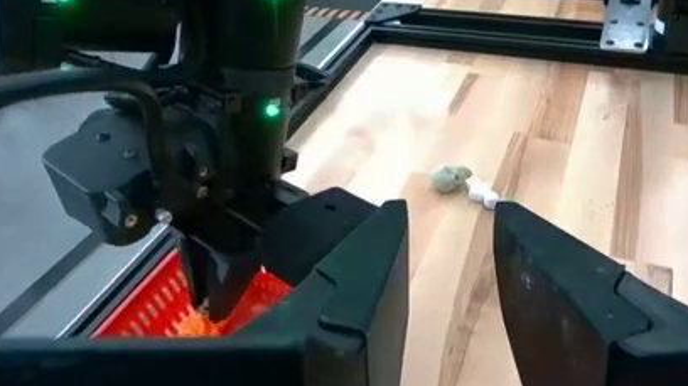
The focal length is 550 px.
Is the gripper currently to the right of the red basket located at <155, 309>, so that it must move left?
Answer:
Yes.
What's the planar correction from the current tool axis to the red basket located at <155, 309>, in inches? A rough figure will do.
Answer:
Left: 7 in / down: 7 in.
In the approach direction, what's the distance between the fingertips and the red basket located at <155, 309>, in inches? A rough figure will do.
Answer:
About 8 in.
